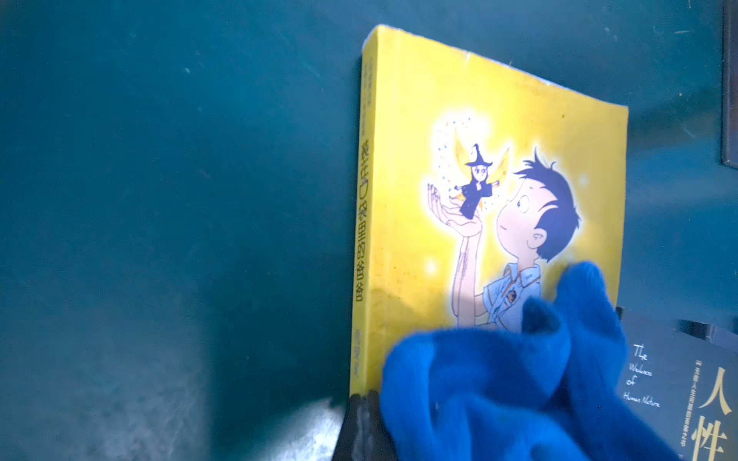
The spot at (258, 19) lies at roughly 0.091 meters from the camera.
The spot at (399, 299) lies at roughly 0.099 meters from the camera.
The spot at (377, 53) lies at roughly 0.093 meters from the camera.
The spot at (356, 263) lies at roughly 0.100 meters from the camera.
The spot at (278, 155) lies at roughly 0.094 meters from the camera.
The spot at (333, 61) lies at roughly 0.101 meters from the camera.
